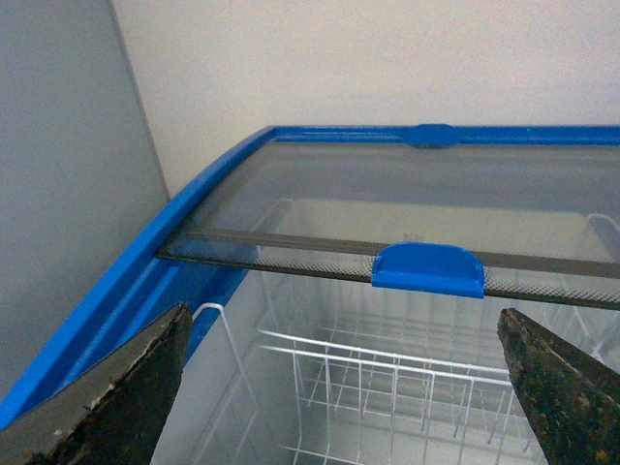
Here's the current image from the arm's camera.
Query: How far would I have to move to get from the surface at (277, 284) to the surface at (93, 298) in a straight line?
Result: Close to 26.0 cm.
Query: camera to the surface at (293, 17) distance pls
Result: About 55.1 cm.
Query: What depth would a depth sensor at the camera report for the surface at (356, 53)?
Result: Its depth is about 55.7 cm.
Query: How far is the surface at (77, 357) from where the picture was taken?
Result: Roughly 28.0 cm.
Query: In this picture, how far from the camera is the surface at (277, 284)?
Result: I'd say 53.3 cm.
